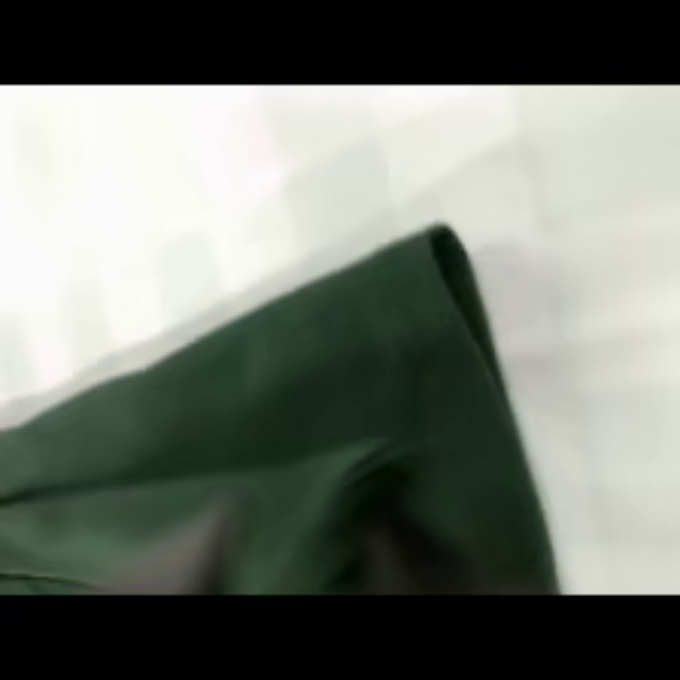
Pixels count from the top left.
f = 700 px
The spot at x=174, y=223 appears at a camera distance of 26.3 centimetres.
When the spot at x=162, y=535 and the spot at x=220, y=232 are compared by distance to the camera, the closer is the spot at x=220, y=232.
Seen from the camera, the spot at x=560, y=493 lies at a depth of 18.0 centimetres.
